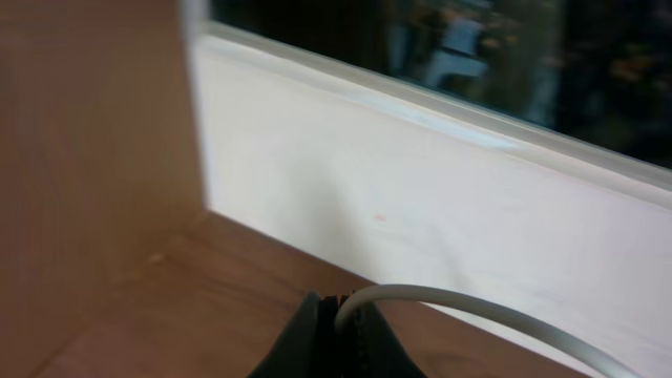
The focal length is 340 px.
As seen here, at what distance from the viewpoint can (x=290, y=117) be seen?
526mm

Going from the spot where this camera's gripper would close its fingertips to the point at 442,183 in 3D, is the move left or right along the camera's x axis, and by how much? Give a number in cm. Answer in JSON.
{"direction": "right", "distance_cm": 15.0}

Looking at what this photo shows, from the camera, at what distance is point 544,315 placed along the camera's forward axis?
55.7 cm

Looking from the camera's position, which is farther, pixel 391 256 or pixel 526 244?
pixel 391 256

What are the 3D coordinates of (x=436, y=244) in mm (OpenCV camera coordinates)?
(160, 89, 557)

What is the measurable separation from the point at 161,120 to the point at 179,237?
0.259 metres

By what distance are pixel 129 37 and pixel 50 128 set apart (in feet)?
0.452

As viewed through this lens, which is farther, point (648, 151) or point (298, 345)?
point (648, 151)

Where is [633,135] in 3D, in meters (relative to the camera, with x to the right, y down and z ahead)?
(0.358, -0.065, 0.409)

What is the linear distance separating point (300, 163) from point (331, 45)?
19.0cm

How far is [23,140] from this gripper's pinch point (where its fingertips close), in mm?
415

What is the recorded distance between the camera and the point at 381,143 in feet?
1.613

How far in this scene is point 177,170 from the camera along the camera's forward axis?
58.3 centimetres

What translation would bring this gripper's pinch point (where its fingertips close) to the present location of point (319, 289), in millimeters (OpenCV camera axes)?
(-34, 155, 550)

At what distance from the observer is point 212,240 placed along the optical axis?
2.253 ft

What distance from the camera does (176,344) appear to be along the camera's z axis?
1.738ft

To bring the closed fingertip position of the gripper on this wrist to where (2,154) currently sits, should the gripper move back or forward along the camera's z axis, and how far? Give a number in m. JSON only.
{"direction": "forward", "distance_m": 0.239}

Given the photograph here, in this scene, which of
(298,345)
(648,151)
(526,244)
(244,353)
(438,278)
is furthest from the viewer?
(438,278)

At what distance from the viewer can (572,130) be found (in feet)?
1.412

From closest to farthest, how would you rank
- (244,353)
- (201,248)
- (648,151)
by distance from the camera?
1. (648,151)
2. (244,353)
3. (201,248)

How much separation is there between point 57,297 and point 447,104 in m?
0.588

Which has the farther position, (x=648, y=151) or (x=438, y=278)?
(x=438, y=278)

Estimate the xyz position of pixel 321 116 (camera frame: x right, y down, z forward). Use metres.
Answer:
(-0.024, -0.108, 0.503)

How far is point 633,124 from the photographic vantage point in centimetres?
40.3

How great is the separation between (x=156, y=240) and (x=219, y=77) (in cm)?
31.1

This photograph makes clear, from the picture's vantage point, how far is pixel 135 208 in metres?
0.527

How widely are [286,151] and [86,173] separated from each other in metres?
0.275
